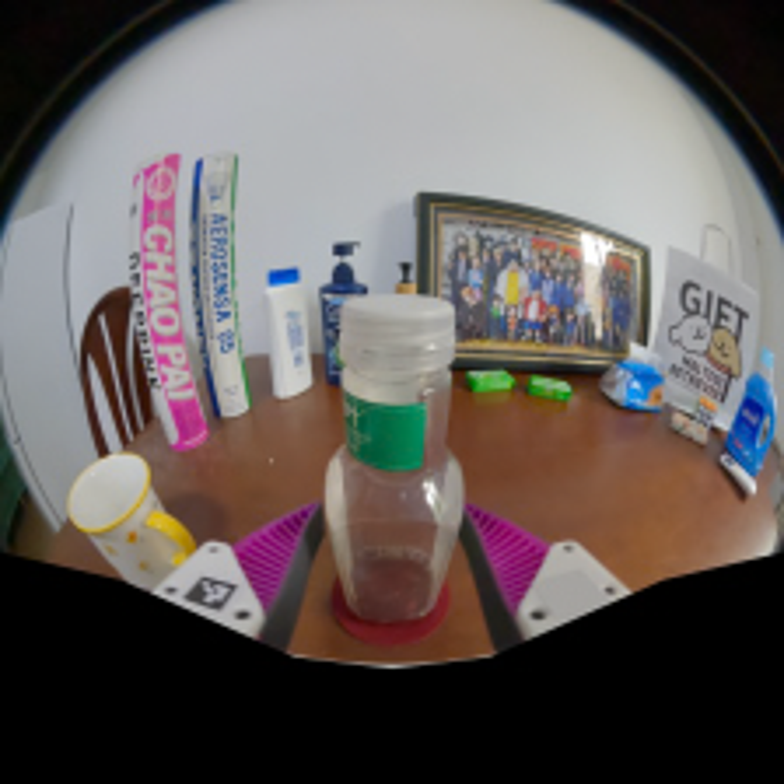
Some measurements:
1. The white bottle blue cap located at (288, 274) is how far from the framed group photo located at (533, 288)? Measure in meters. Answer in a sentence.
Going straight from the framed group photo located at (533, 288) to the white bottle blue cap located at (288, 274) covers 0.459 m.
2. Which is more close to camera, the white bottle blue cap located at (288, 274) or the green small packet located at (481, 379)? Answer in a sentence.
Looking at the white bottle blue cap located at (288, 274) and the green small packet located at (481, 379), the camera sits closer to the white bottle blue cap.
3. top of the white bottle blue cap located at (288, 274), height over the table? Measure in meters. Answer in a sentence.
Measured up from the table, the highest point of the white bottle blue cap located at (288, 274) is at 0.198 m.
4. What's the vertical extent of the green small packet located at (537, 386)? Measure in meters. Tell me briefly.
The green small packet located at (537, 386) stands 0.022 m high.
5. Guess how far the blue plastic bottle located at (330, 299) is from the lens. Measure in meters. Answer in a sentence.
In camera coordinates, the blue plastic bottle located at (330, 299) has a depth of 0.448 m.
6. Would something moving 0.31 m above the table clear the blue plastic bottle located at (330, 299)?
yep
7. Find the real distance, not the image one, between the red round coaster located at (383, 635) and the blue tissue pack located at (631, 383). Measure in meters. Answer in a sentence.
Taking depth into account, the red round coaster located at (383, 635) and the blue tissue pack located at (631, 383) are 0.557 m apart.
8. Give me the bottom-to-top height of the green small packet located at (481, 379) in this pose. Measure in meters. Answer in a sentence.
As it sits, the green small packet located at (481, 379) is 0.023 m tall.
